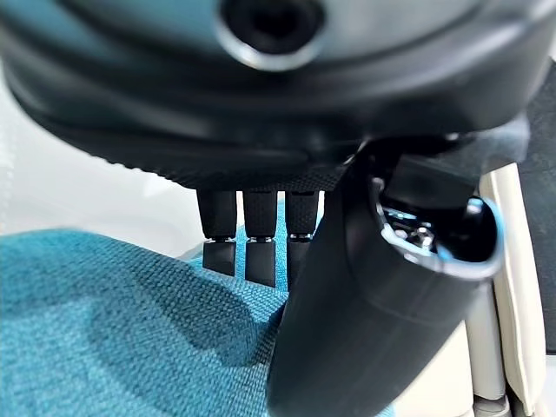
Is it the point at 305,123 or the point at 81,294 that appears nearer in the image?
the point at 305,123

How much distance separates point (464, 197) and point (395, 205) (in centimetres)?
1.7

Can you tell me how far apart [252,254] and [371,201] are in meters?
0.084

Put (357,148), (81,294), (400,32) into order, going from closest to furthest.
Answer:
(400,32) → (357,148) → (81,294)

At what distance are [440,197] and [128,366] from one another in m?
0.115

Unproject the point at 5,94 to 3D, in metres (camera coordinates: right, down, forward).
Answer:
(-0.189, -0.082, 0.170)

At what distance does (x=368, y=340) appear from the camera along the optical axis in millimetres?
73

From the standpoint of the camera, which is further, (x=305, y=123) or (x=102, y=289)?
(x=102, y=289)

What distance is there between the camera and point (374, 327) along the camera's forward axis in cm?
7.1

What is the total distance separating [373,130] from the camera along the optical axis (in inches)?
2.37

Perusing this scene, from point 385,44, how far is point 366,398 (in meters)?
0.098

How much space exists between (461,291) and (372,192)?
3.0cm

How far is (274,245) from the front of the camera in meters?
0.138

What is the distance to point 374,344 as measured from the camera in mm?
74

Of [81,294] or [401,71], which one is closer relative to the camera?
[401,71]

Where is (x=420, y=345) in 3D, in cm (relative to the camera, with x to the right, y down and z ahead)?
(3.5, 3.5, 7.2)

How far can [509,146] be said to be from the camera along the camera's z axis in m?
0.071

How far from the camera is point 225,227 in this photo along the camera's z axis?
129mm

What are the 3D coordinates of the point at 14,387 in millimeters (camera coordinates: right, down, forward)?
(-85, 52, 78)

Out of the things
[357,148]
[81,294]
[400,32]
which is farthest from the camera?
[81,294]

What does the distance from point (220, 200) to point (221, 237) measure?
0.030m

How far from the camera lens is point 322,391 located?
0.286ft

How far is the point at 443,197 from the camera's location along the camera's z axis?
0.225 ft
